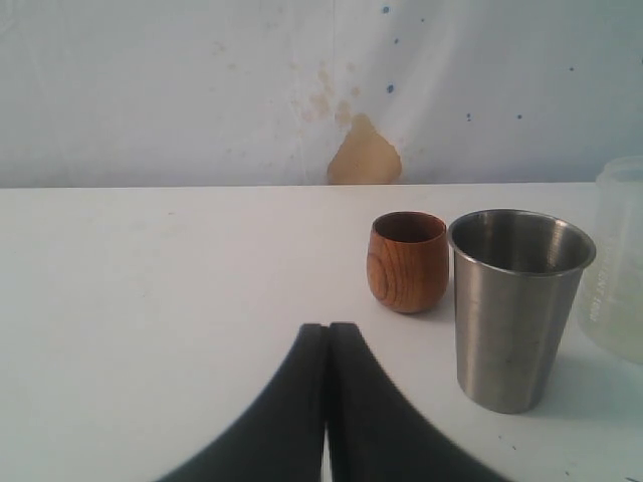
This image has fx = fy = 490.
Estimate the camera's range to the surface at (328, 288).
48.6cm

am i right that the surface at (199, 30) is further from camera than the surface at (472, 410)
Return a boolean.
true

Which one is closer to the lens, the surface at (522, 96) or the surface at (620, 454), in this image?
the surface at (620, 454)

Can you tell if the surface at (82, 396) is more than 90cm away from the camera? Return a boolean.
false

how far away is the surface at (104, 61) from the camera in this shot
68.9cm

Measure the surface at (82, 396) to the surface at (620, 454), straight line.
36.9cm

